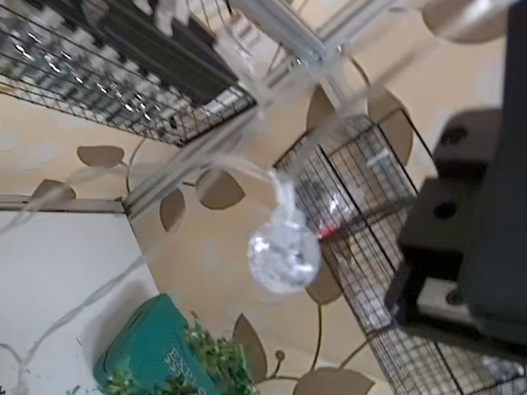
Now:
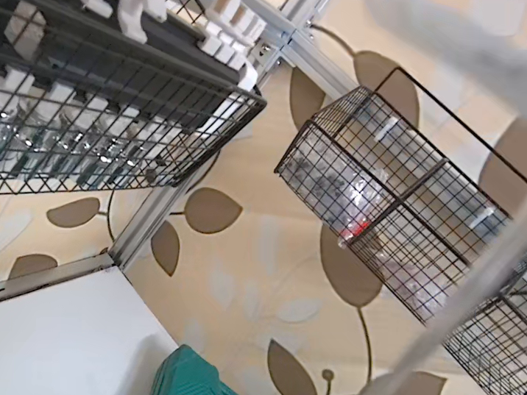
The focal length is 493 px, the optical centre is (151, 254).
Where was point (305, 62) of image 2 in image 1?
[327, 82]
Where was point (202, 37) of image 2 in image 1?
[215, 41]
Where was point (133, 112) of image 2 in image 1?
[155, 80]
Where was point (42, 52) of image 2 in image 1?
[101, 23]
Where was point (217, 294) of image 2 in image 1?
[205, 263]
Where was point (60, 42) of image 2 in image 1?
[114, 21]
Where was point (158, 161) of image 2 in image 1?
[170, 122]
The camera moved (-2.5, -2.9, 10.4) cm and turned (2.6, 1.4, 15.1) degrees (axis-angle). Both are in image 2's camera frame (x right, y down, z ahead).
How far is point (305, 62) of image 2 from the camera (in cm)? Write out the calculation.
Match in image 1: (327, 82)
Lens distortion: small, but non-square pixels can throw off triangulation
Depth ~ 64.1 cm
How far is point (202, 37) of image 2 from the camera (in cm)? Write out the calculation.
Match in image 1: (215, 41)
Lens distortion: small, but non-square pixels can throw off triangulation
Depth ~ 24.4 cm
